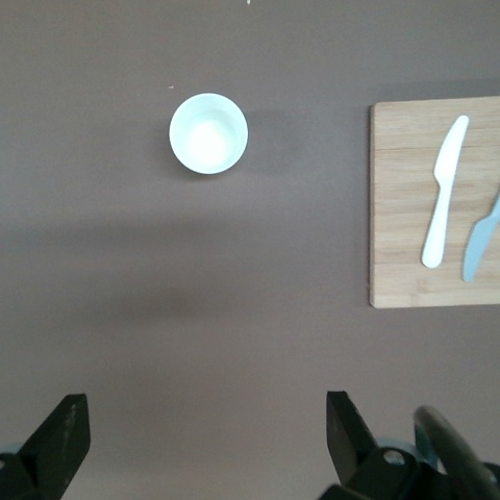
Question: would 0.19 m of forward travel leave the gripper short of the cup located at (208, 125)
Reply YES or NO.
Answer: YES

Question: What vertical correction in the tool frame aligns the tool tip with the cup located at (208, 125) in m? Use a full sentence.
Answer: In the tool frame, the up-or-down offset from the tool line to the cup located at (208, 125) is 0.165 m up.

